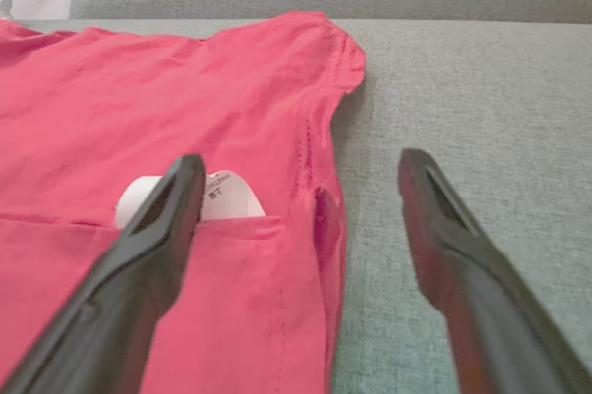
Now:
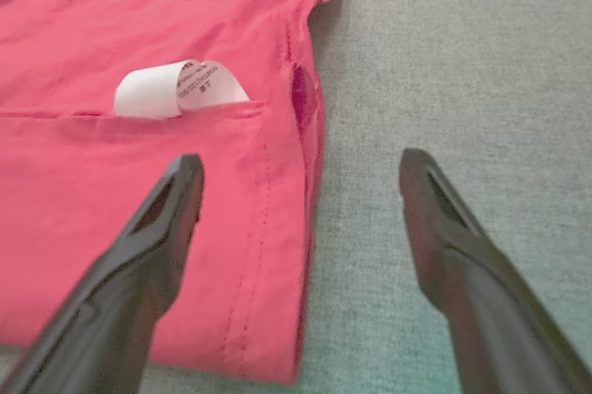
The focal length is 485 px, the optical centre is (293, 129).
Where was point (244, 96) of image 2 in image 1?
[258, 211]
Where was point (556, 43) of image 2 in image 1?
out of view
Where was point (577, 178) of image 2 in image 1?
out of view
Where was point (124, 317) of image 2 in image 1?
on the gripper
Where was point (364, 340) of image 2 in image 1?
out of view
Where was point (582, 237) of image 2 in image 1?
out of view
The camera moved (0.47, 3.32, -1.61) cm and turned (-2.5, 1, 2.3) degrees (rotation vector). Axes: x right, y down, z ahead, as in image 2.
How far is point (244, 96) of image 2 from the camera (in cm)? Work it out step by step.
Match in image 1: (258, 211)
Lens distortion: small
Without the rotation = (258, 211) rotated by (2.5, -1, -2.3) degrees = (253, 191)
Shift in y = 191 − 96 = 95 px
Pixels from centre = 191 − 129 = 62 px
Depth = (focal length × move down − pixels from centre × move ahead) / shift = (485 × 3.32 − 62 × (-1.61)) / 95 = (1610.2 − (-99.82)) / 95 = 1710.02 / 95 = 18.0 cm
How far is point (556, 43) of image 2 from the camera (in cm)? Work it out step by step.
Match in image 1: out of view, so can't triangulate
Estimated depth ≈ 21.2 cm
